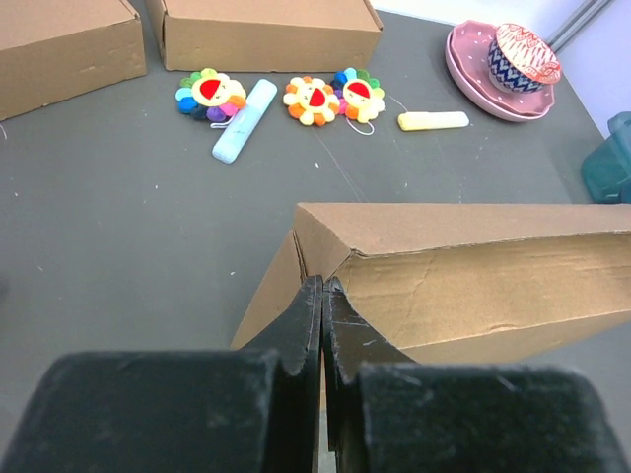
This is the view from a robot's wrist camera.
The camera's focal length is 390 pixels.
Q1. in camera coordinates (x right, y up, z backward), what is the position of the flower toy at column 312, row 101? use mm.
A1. (-10, 156, -441)

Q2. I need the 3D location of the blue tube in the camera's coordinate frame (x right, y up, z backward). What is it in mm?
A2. (-86, 103, -388)

